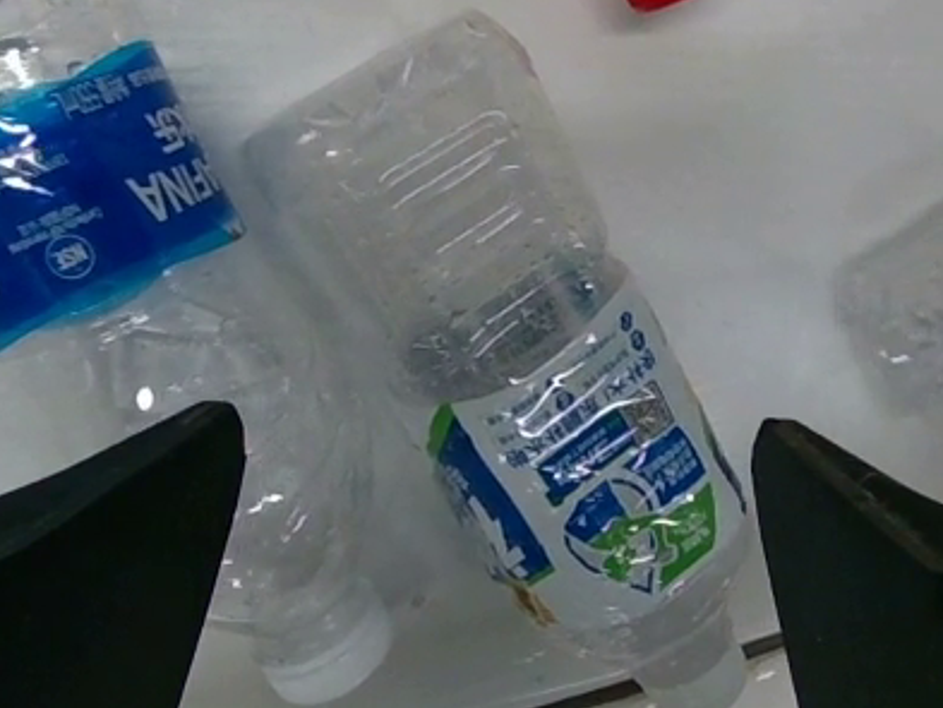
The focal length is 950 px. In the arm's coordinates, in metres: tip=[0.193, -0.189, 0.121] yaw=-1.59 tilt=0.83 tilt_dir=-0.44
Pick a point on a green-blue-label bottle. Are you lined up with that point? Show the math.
Green-blue-label bottle: pixel (567, 464)
Where the gripper would land if lowered straight down: (389, 368)
Offset right in the picture ~ 0.035 m
Offset up in the picture ~ -0.021 m
Picture right, in the arm's axes = (cos(yaw), sin(yaw)) = (cos(-1.59), sin(-1.59)) = (-0.019, -1.000)
Picture up, in the arm's axes = (-sin(yaw), cos(yaw)) = (1.000, -0.019)
Move = offset right * picture right + offset up * picture up = 0.035 * (-0.019, -1.000) + (-0.021) * (1.000, -0.019) = (-0.022, -0.035) m
Target = tip + move = (0.193, -0.189) + (-0.022, -0.035) = (0.171, -0.224) m
Distance to move = sqrt((-0.022)**2 + (-0.035)**2) = 0.041 m
Lined up (within 0.02 m)? 0.041 >= 0.02, so no
